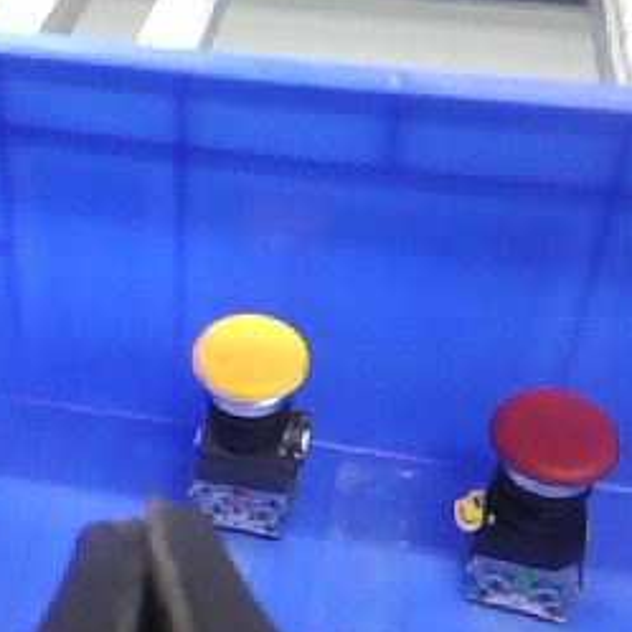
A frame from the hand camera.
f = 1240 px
The image puts the yellow button at pixel (x=252, y=359) at a depth of 39.0 cm.
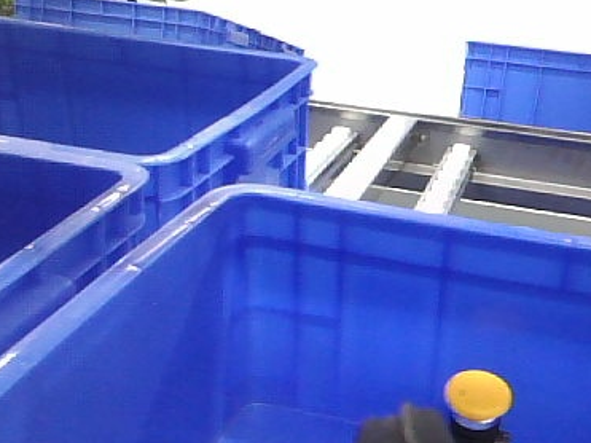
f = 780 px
The image puts the yellow button at pixel (x=478, y=395) at a depth of 42.1 cm.
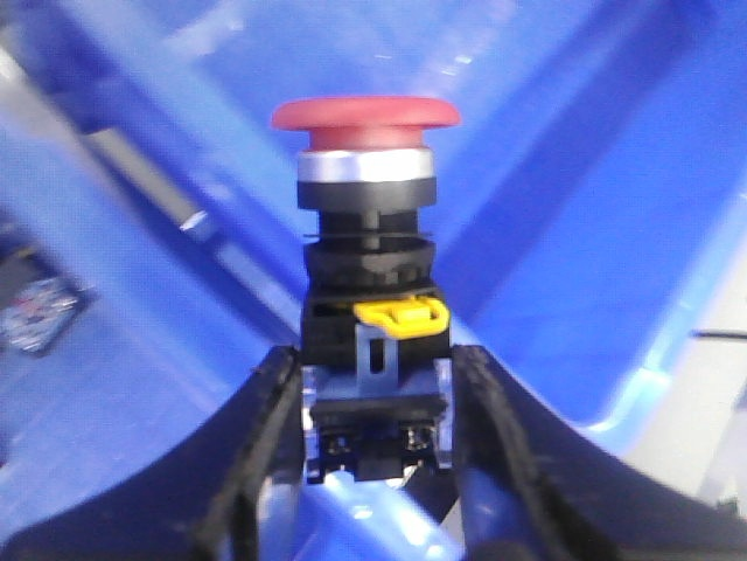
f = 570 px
The image puts the dark red domed push button at pixel (x=367, y=122) at a depth of 10.7 cm.
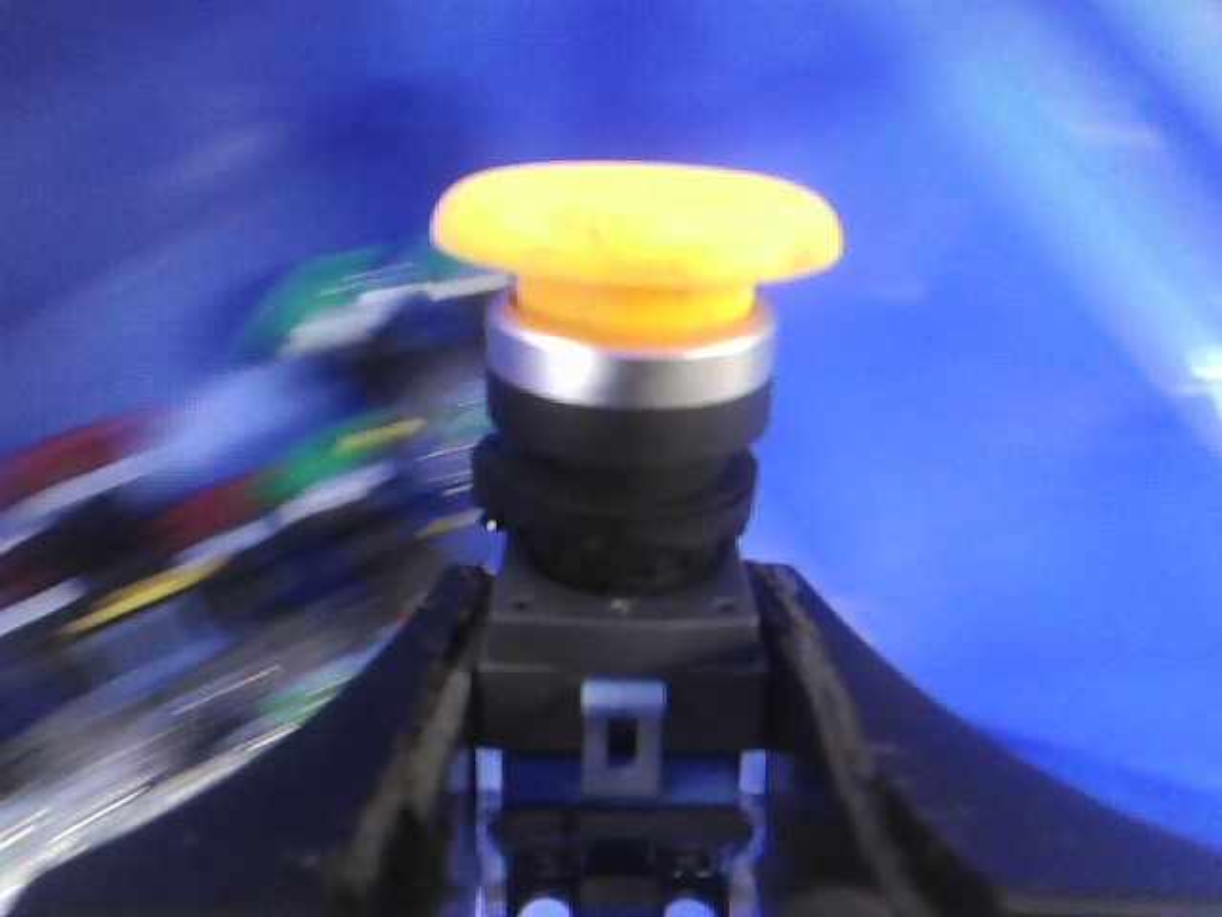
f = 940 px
The image puts the yellow button at pixel (x=625, y=253) at a depth of 9.0 cm.
